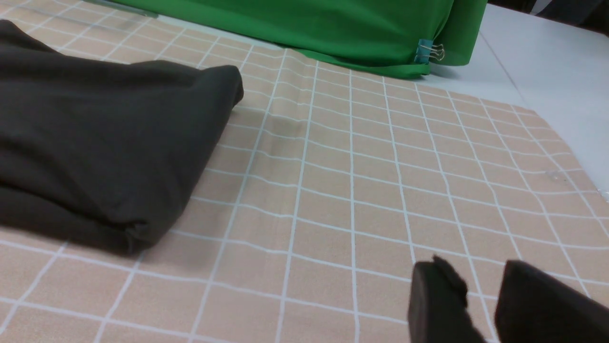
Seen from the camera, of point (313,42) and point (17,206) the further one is point (313,42).
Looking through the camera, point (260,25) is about 62.5 cm away.
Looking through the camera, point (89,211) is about 27.1 cm away.
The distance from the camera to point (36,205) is 27.0 cm.
